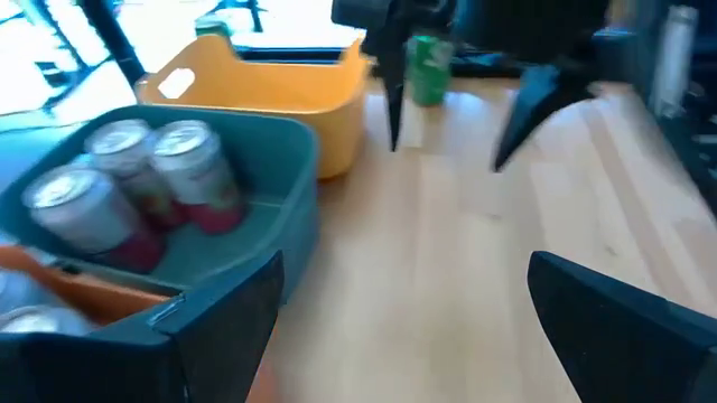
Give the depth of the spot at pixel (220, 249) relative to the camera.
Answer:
42.1 centimeters
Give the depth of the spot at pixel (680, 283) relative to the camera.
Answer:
35.6 centimeters
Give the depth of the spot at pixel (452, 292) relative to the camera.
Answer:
36.6 centimeters
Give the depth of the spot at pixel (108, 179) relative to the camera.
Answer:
34.7 centimeters
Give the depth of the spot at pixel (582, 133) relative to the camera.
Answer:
51.4 centimeters
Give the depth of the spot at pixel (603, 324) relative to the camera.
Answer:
7.5 centimeters
